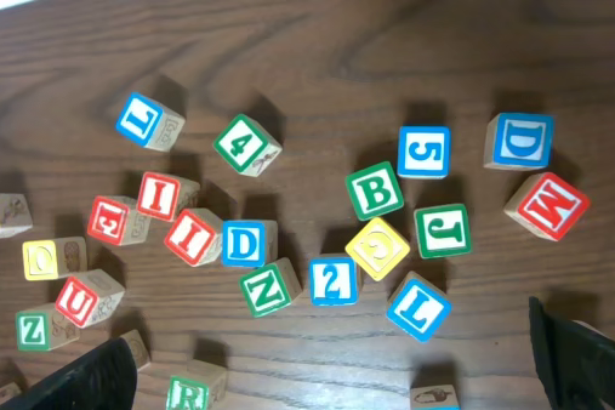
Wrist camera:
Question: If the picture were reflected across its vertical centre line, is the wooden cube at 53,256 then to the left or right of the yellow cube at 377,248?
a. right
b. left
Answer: a

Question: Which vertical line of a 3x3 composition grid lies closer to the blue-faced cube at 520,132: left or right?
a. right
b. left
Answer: a

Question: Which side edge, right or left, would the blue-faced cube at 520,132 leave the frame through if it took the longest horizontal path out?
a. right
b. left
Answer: b

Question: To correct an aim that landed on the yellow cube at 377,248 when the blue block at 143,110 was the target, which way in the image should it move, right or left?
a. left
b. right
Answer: a

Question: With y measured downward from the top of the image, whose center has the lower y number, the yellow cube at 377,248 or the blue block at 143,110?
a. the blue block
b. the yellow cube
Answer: a

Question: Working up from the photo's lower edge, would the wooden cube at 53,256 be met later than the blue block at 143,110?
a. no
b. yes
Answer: a

